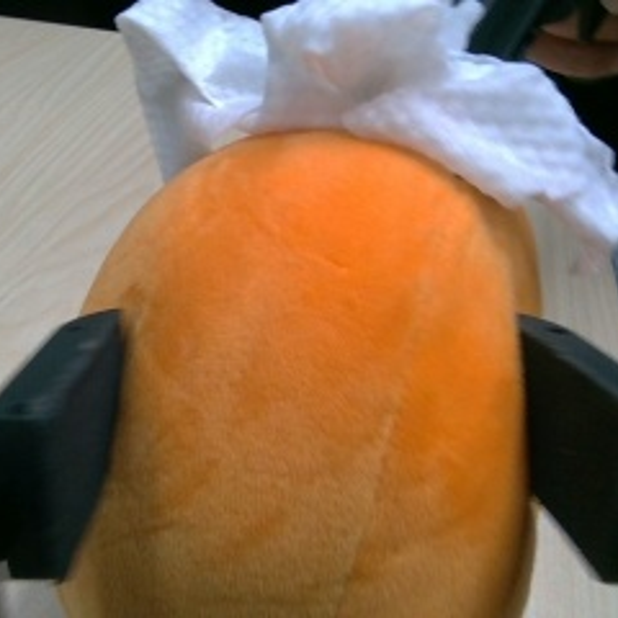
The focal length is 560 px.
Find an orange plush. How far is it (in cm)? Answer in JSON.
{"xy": [320, 274], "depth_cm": 8.0}
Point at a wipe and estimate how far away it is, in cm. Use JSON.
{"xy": [361, 68], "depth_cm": 10.5}
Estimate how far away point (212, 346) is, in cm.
7.9
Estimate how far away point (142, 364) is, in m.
0.08
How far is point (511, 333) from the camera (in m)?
0.09
